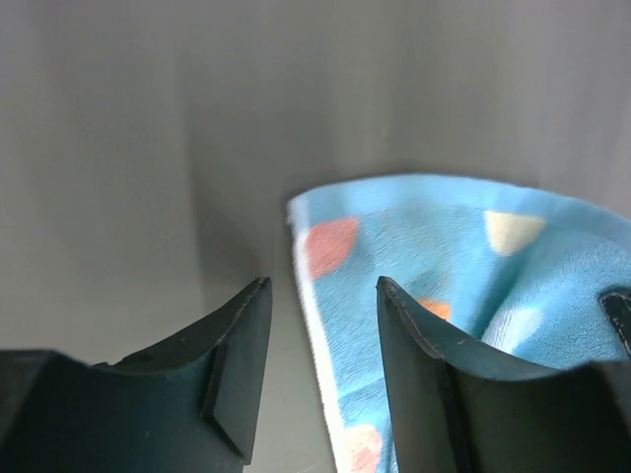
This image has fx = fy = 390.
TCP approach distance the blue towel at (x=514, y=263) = 35 millimetres
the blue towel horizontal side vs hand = Right
